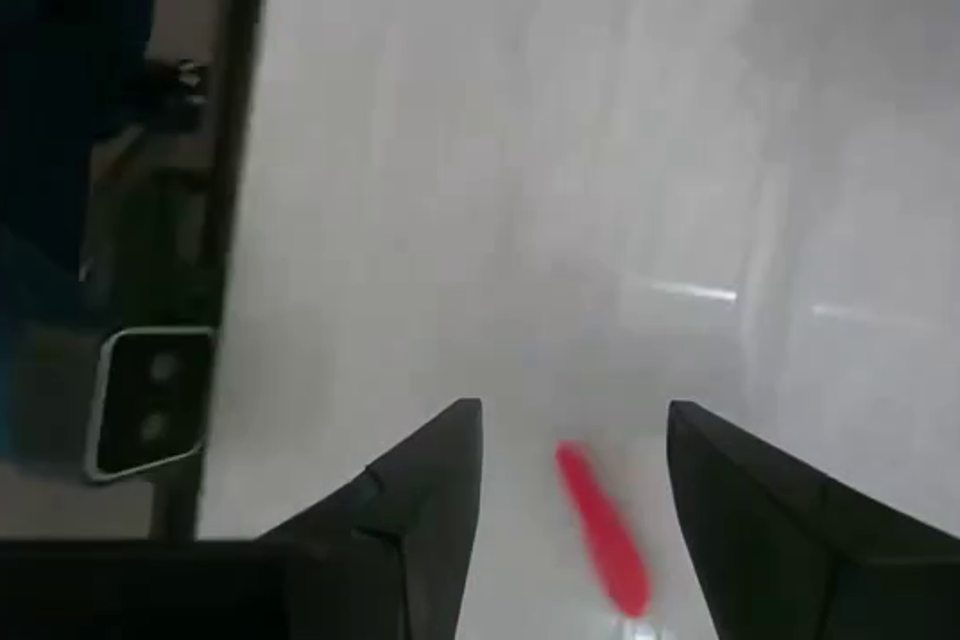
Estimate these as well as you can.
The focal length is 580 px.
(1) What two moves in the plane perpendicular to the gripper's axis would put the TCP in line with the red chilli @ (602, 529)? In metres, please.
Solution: To center the red chilli @ (602, 529) on the tool axis, the gripper moves 0.013 m to the right and 0.069 m down.
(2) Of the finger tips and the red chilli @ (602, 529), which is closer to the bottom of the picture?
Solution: The red chilli @ (602, 529) is nearer the bottom of the picture than the finger tips.
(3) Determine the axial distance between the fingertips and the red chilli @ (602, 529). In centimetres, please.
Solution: About 5.1 cm.
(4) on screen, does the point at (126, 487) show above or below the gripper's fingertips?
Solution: The point at (126, 487) appears below the gripper's fingertips in the image.
